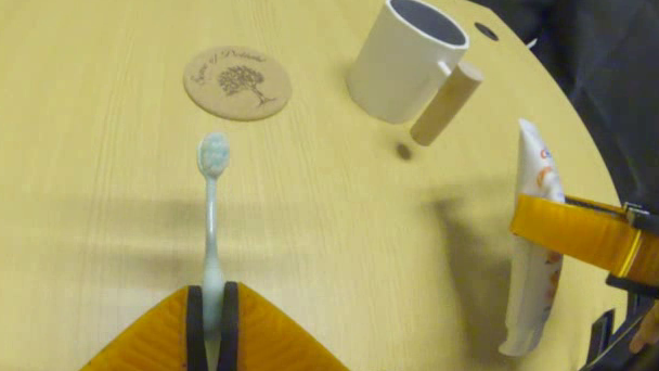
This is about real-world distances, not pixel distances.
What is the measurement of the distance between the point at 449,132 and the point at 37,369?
414 millimetres

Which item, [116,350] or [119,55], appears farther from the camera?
[119,55]

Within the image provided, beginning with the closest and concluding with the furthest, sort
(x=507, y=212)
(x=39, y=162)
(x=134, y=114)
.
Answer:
(x=39, y=162) → (x=134, y=114) → (x=507, y=212)

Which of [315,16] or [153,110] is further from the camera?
[315,16]

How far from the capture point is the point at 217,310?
118 millimetres

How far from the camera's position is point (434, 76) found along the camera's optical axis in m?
0.276

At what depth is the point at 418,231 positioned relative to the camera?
0.901ft

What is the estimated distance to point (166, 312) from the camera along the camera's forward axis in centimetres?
10.6

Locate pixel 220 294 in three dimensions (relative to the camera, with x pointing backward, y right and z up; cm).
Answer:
(-12.6, -4.0, -5.0)

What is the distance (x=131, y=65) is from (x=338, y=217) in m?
0.230

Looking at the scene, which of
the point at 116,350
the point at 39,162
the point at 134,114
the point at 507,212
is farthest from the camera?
the point at 507,212

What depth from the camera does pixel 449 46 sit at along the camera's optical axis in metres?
0.252

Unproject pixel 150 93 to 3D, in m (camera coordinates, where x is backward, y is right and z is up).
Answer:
(-0.244, -0.143, 0.085)

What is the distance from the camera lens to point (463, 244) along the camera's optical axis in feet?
0.939

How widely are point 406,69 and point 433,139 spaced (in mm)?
70

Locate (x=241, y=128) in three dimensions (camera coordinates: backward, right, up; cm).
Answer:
(-26.0, -6.8, 5.0)

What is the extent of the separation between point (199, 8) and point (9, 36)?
0.748 feet

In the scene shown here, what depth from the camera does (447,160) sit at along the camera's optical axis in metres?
0.332

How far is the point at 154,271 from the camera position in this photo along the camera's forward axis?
183 mm

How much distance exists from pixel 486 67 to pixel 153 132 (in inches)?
19.62

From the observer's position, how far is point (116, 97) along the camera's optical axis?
9.06 inches

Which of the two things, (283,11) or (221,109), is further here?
(283,11)

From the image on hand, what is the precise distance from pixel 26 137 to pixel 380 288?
0.958 feet
